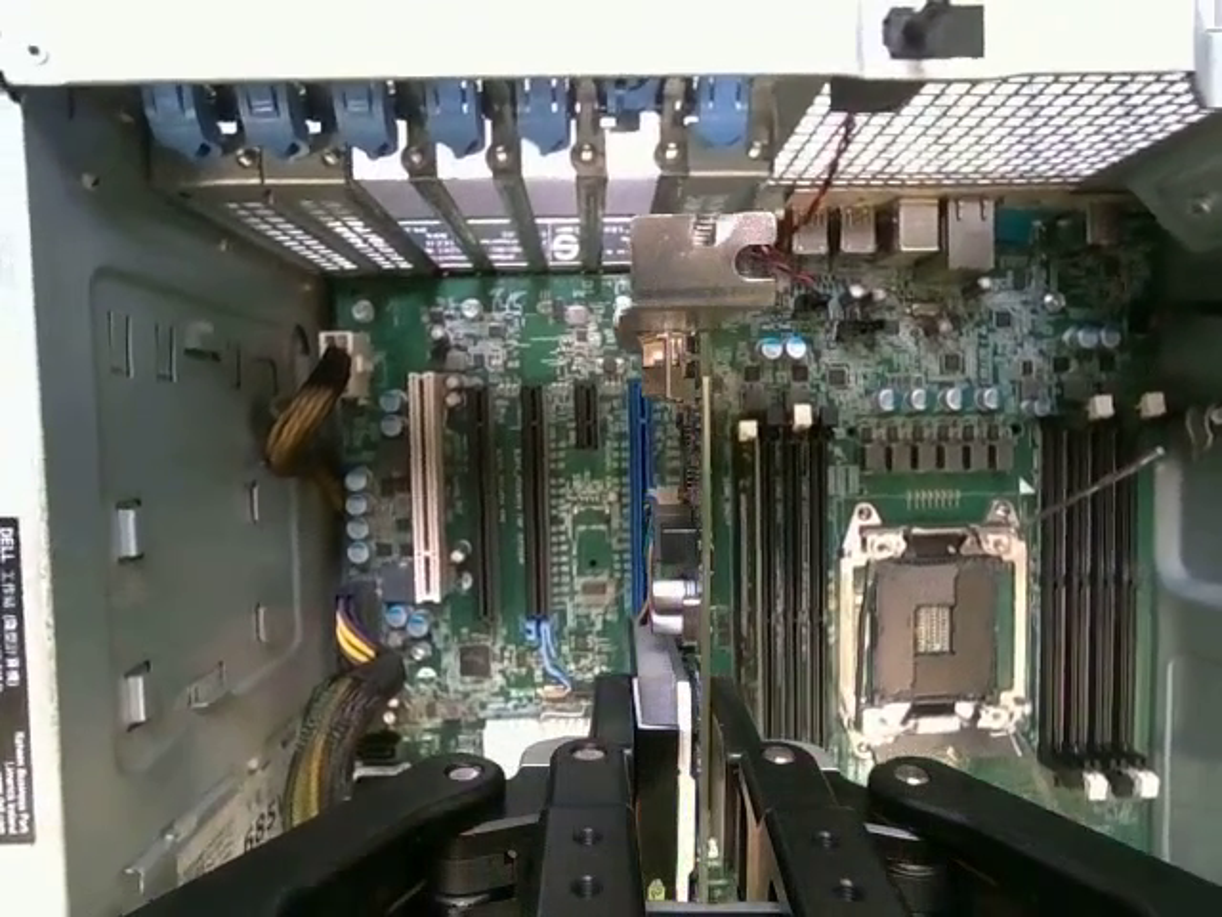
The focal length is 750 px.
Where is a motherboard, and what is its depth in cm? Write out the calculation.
Location: (913, 600)
Edge pixels: (346, 513), (1139, 529)
Span in the image = √((1139 − 346)² + (529 − 513)²) = 793 px
Real span ≈ 30.8 cm
Distance from the camera = focal length × real span ÷ span in the image = 750 × 30.8 ÷ 793 = 29.1 cm
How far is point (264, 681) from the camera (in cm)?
23.7
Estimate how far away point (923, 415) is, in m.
0.294
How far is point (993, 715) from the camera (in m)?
0.296
